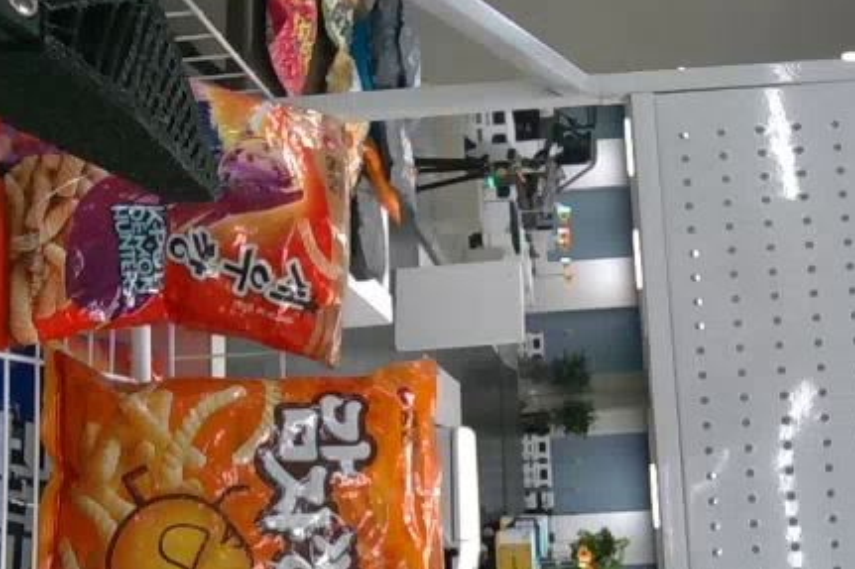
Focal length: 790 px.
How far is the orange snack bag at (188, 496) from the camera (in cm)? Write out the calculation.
Real size ≈ 22.2 cm
Endpoints: (44, 496), (439, 496)
Size in the image = 439 − 44 = 395 px
Distance = focal length × real size / size in the image = 790 × 22.2 / 395 = 44.4 cm
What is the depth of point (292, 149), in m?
0.484
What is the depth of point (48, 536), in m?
0.419
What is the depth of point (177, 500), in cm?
42.7
